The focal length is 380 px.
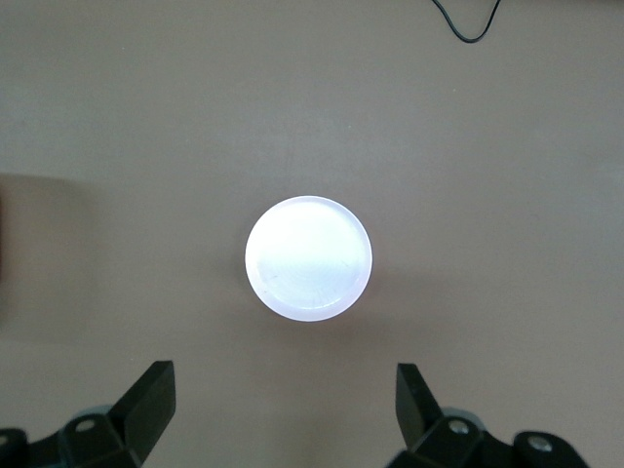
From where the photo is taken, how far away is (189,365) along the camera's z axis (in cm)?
59.1

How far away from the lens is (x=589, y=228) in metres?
0.560

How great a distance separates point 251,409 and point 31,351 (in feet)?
1.187

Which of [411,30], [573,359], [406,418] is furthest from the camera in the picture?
[573,359]

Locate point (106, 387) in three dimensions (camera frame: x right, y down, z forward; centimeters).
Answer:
(-33.2, 24.3, 59.7)

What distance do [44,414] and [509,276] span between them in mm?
767

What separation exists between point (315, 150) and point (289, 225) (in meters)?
0.118

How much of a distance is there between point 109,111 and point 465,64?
0.531 metres

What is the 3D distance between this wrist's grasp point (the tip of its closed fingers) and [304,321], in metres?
0.423

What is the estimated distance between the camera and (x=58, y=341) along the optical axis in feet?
1.945

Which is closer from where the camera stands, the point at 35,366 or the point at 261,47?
the point at 261,47

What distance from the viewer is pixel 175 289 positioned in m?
0.582

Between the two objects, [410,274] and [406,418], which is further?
[410,274]

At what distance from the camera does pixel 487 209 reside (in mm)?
561

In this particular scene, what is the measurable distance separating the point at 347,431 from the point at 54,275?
52.2cm

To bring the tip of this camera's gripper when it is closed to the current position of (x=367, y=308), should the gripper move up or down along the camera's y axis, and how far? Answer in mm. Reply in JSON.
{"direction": "down", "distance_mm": 52}

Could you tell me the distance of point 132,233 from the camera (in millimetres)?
576

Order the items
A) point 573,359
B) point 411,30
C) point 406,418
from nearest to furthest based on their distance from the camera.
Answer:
point 406,418 < point 411,30 < point 573,359

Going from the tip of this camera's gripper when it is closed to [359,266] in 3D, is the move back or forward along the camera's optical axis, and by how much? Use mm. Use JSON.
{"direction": "forward", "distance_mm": 399}

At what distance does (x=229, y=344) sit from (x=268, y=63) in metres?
0.428

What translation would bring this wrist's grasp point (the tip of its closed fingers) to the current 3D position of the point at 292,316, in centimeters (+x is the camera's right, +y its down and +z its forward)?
(-2.3, 6.2, 40.4)

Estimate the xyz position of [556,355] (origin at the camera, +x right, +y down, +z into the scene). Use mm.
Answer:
(374, 185, 578)

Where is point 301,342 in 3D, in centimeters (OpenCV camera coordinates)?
(-2.0, 16.6, 58.5)

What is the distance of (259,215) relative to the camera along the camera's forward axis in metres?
0.570

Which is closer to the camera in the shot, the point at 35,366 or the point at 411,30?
the point at 411,30

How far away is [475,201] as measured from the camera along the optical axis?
1.840 feet

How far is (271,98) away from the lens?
1.820ft
